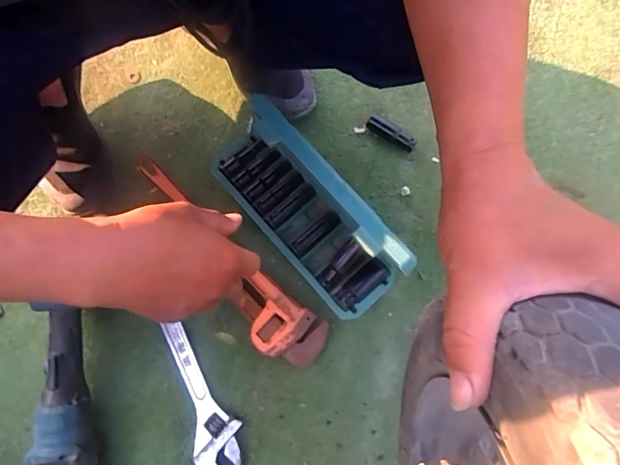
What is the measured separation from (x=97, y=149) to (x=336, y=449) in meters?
0.53

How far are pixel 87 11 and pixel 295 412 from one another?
502mm

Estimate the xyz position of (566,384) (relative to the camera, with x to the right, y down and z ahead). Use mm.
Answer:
(92, 55, 164)

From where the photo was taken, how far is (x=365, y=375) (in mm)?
604

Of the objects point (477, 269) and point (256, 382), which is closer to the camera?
point (477, 269)

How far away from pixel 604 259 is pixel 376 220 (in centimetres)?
32.3

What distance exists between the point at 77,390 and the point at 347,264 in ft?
1.21

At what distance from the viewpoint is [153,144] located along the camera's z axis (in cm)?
68.5

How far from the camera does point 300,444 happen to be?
0.59m

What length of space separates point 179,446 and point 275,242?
0.29 metres

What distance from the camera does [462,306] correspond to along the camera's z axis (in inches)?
8.34

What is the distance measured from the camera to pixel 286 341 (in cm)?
58.8

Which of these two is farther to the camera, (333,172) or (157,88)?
(157,88)

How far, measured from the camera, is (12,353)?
62.1 centimetres

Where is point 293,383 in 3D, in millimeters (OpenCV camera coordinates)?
(-22, 201, 603)

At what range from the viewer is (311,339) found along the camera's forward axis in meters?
0.59

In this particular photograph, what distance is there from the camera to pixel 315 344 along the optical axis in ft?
1.95

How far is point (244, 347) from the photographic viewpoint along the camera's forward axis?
619mm

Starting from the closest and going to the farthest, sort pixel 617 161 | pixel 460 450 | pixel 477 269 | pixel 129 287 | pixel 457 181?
pixel 477 269
pixel 457 181
pixel 129 287
pixel 460 450
pixel 617 161

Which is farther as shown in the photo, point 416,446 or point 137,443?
point 137,443

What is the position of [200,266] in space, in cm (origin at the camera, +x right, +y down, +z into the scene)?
(-8.3, 2.6, 34.8)

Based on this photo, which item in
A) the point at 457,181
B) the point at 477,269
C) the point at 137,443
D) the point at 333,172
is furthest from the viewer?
the point at 137,443

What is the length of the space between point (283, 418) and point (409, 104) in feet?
1.60
